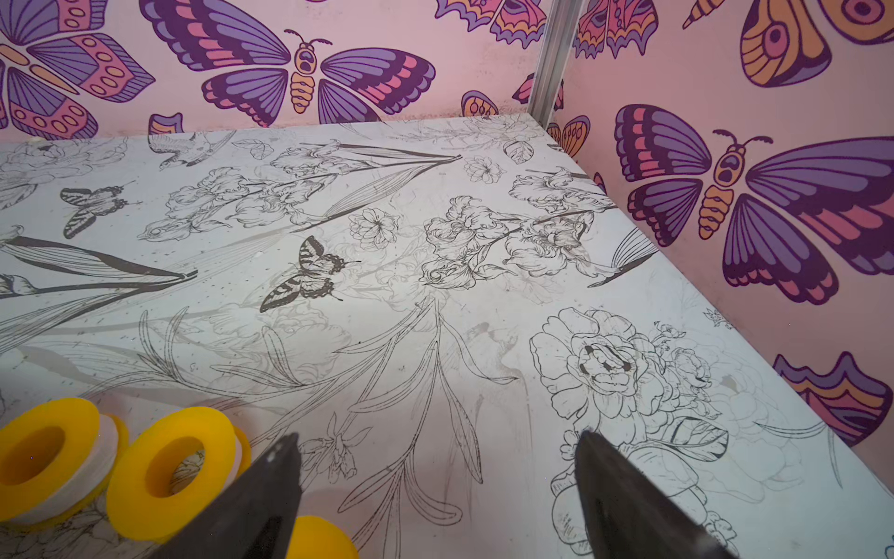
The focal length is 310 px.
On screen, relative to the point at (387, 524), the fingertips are higher.
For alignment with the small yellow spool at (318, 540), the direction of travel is left.
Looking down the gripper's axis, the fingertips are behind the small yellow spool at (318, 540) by 1.8 centimeters.
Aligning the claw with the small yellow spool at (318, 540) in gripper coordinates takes 5.9 centimeters left and 8.6 centimeters down.
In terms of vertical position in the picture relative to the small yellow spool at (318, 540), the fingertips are further up.
